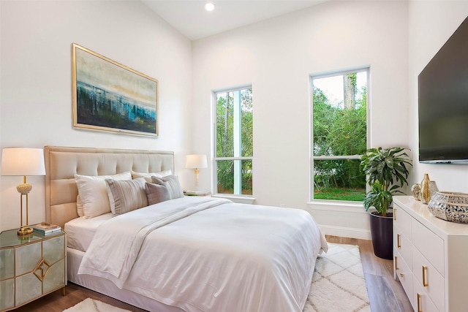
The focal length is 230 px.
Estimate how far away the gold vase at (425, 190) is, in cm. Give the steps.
Opposite edges: (425, 173), (426, 204)
Real size ≈ 24.8 cm
Apparent size = sqrt((426 - 425)^2 + (204 - 173)^2) = 31 px
Distance = focal length * real size / apparent size = 230 * 24.8 / 31 = 184.0 cm
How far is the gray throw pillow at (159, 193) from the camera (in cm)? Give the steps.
Opposite edges: (146, 193), (169, 193)
Real size ≈ 26.2 cm
Apparent size = 169 - 146 = 23 px
Distance = focal length * real size / apparent size = 230 * 26.2 / 23 = 262.0 cm
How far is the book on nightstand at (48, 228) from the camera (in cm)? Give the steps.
Opposite edges: (34, 231), (59, 226)
Real size ≈ 21.8 cm
Apparent size = sqrt((59 - 34)^2 + (231 - 226)^2) = 25 px
Distance = focal length * real size / apparent size = 230 * 21.8 / 25 = 200.6 cm
